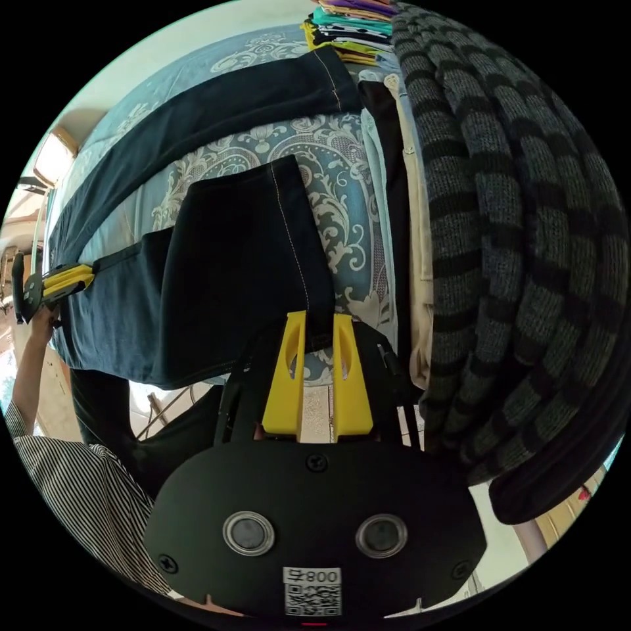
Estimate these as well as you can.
[request] Which has more distance from the camera: the point at (344,409) or the point at (221,259)?
A: the point at (344,409) B: the point at (221,259)
[reply] B
[request] The point at (255,313) — depth?
A: 96 millimetres B: 48 millimetres C: 191 millimetres D: 381 millimetres
[reply] C
[request] Depth comparison between the point at (256,226) and the point at (398,246): which is farther?
A: the point at (256,226) B: the point at (398,246)
[reply] A
[request] What distance separates the point at (284,202) from the camera?
A: 93 millimetres B: 50 millimetres C: 172 millimetres
[reply] C
[request] what depth is the point at (209,170) at
A: 169 millimetres B: 49 millimetres C: 91 millimetres D: 26 millimetres
[reply] A
